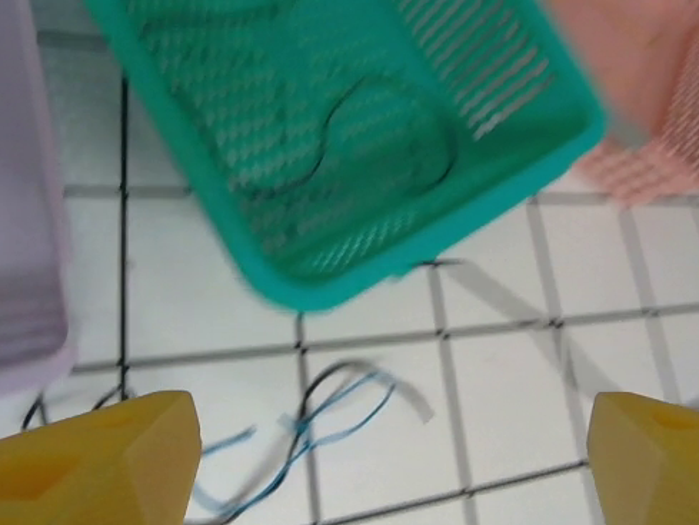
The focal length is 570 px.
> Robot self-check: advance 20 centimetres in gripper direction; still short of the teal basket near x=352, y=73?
Yes.
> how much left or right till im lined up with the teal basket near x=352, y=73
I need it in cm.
Should be 2.9 centimetres left.
